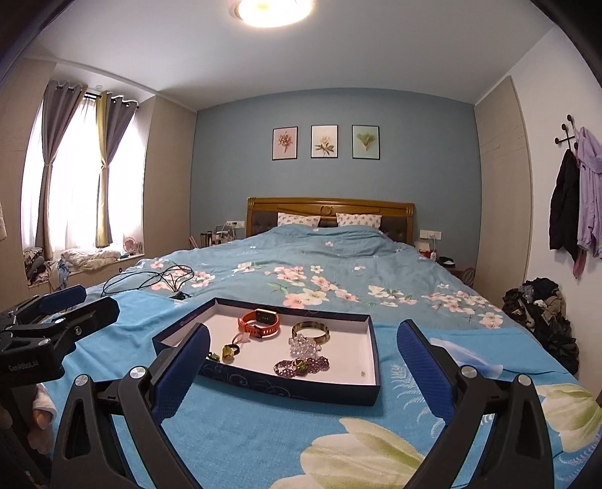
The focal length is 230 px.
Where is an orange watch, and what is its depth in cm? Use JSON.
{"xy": [264, 316], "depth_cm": 39.8}
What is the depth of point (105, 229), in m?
1.787
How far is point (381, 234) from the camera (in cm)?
199.1
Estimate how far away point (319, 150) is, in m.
2.297
